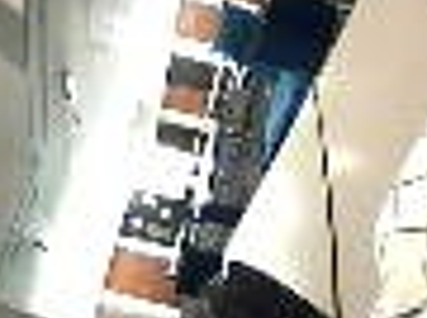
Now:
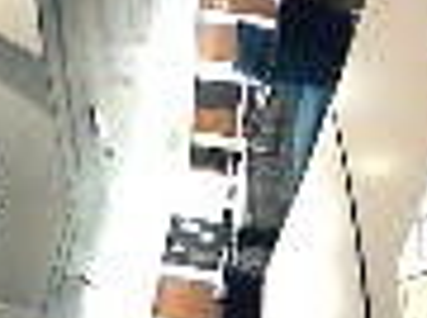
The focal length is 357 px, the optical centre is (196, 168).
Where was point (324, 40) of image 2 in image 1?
[311, 26]
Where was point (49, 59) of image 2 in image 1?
[29, 17]
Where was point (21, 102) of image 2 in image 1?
out of view
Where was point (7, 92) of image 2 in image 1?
out of view
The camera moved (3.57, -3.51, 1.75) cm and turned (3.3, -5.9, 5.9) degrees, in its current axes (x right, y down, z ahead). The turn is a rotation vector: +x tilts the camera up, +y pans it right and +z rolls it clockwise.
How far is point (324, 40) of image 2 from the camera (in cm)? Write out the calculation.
Same point in image 1: (311, 26)
Lens distortion: too large to triangulate
Depth by eye ≈ 170.3 cm
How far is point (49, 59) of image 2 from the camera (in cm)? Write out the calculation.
Same point in image 1: (29, 17)
Lens distortion: too large to triangulate
Depth by eye ≈ 333.8 cm
